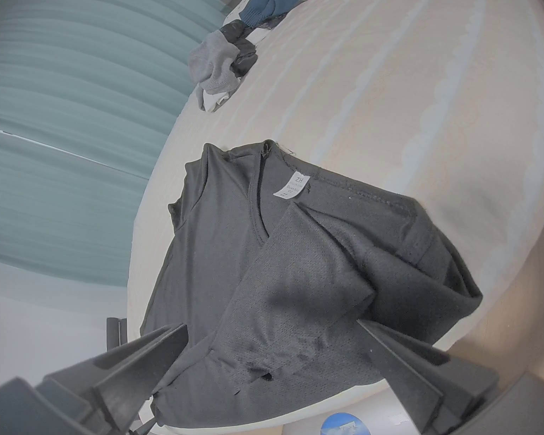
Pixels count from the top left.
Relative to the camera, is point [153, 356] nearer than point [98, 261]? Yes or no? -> Yes
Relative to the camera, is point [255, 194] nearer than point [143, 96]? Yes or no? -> Yes
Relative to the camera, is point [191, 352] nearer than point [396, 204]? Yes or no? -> No
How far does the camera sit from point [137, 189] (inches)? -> 57.4
